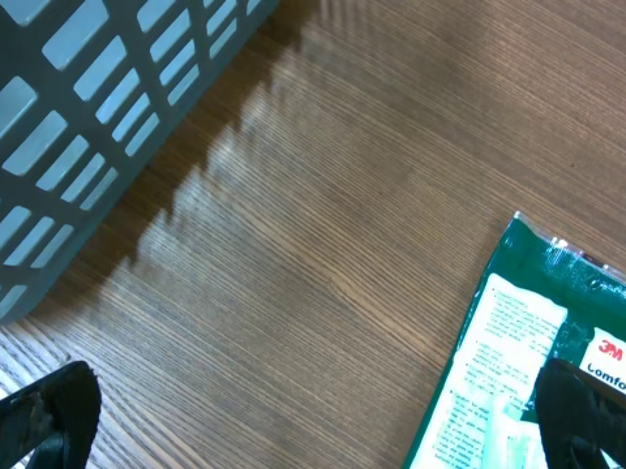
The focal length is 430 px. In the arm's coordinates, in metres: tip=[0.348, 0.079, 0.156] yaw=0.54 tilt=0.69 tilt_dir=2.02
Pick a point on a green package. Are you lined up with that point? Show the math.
Green package: at (558, 306)
Going straight down, the gripper lands at: (299, 352)
Offset right in the image ≈ 0.163 m
Offset up in the image ≈ 0.028 m
Image right, in the arm's axes = (cos(yaw), sin(yaw)) = (cos(0.54), sin(0.54)) = (0.858, 0.514)
Image up, in the arm's axes = (-sin(yaw), cos(yaw)) = (-0.514, 0.858)
Move = offset right × image right + offset up × image up = 0.163 × (0.858, 0.514) + 0.028 × (-0.514, 0.858) = (0.125, 0.108) m
New position = tip + move = (0.348, 0.079) + (0.125, 0.108) = (0.473, 0.187) m
Distance to move = √(0.125² + 0.108²) = 0.165 m
Lined up (within 0.02 m)? 0.165 ≥ 0.02, so no
